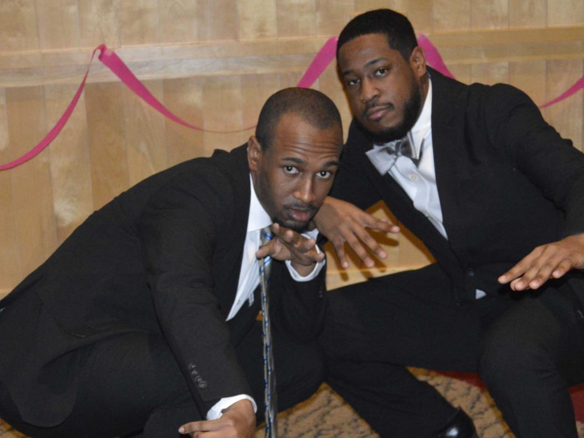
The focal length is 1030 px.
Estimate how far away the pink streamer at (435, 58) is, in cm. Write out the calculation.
Edges: (421, 33), (447, 77)
Actual size ≈ 18.2 cm
Apparent size = √((447 − 421)² + (77 − 33)²) = 51 px
Distance from the camera = focal length × actual size ÷ apparent size = 1030 × 18.2 ÷ 51 = 367.6 cm
